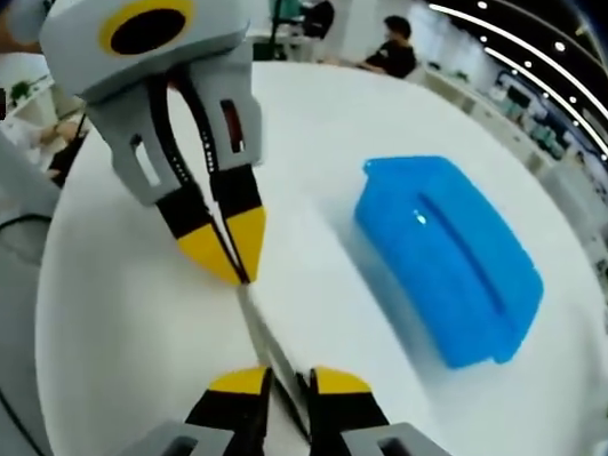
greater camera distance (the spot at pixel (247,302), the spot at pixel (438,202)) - the spot at pixel (438,202)
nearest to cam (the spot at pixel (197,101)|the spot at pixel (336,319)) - the spot at pixel (197,101)
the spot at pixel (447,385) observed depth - 12.4 cm
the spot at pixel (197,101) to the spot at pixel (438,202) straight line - 23.8 cm
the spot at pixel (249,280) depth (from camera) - 14.3 cm
